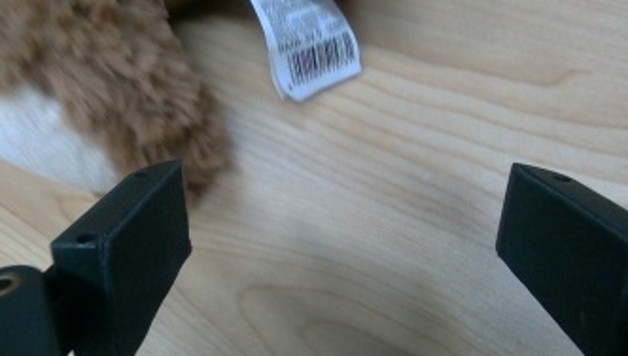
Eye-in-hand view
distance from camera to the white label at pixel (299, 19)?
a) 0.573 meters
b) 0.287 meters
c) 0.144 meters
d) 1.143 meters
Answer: c
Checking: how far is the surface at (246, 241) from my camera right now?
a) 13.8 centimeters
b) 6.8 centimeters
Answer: a
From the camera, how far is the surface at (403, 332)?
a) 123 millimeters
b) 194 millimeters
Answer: a
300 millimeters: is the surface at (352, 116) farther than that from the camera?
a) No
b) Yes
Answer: a
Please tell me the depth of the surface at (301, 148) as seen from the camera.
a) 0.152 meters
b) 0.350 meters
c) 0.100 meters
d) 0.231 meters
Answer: a
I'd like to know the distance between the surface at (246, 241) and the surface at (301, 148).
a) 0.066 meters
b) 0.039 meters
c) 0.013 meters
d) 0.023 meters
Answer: b
